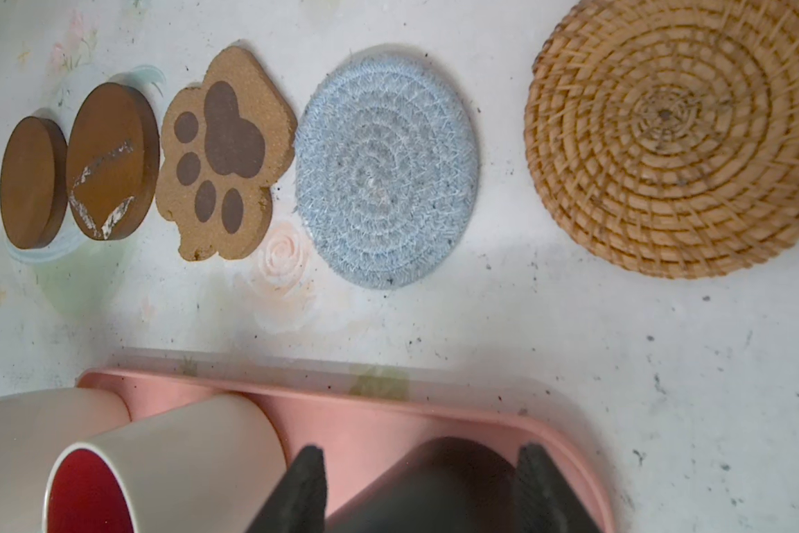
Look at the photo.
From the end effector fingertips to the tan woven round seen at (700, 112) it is 14.4 cm.
